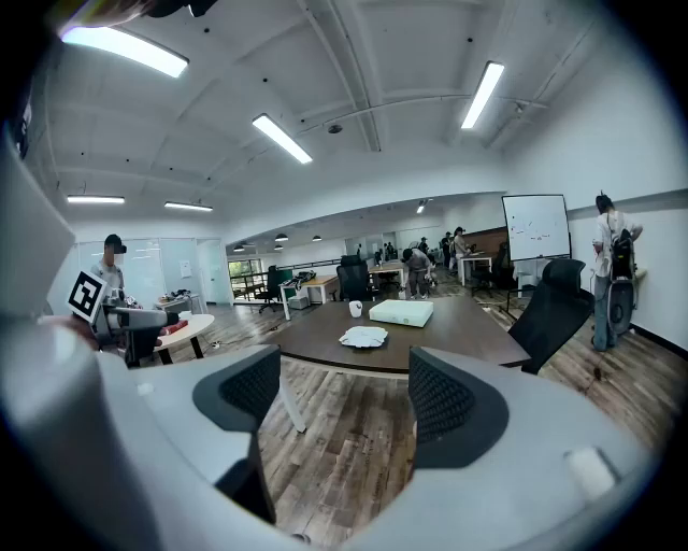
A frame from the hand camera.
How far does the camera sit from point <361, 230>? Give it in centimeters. 570.3 cm
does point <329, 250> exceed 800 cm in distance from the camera no
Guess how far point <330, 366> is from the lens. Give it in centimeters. 63.3 cm
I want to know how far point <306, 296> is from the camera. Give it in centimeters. 409.9 cm
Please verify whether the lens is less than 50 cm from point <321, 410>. no
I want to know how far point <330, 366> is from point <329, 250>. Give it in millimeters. 5297 mm
